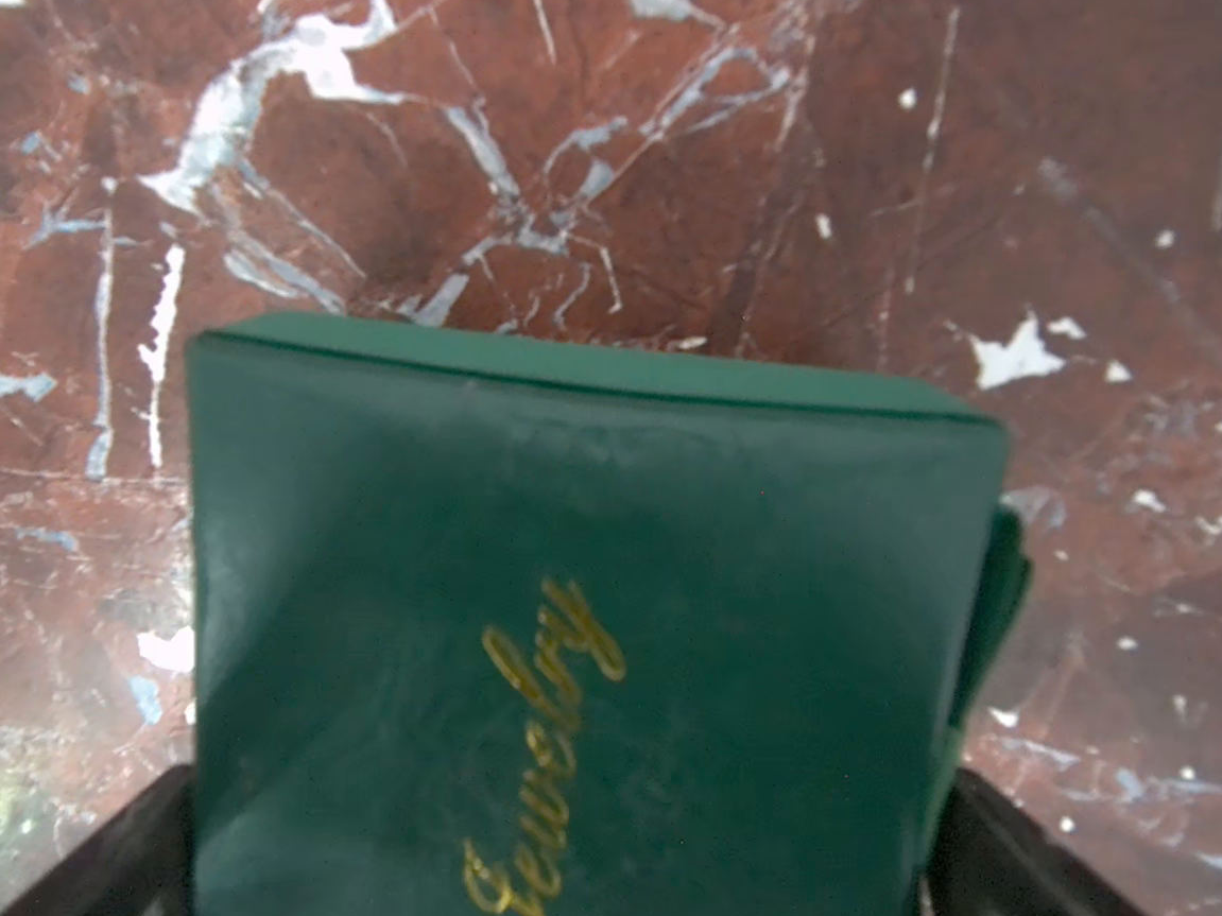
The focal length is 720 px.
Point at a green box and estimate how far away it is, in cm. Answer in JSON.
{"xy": [561, 498], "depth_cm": 7.3}
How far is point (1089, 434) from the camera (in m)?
0.106
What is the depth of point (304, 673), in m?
0.078
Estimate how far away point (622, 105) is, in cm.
10.0
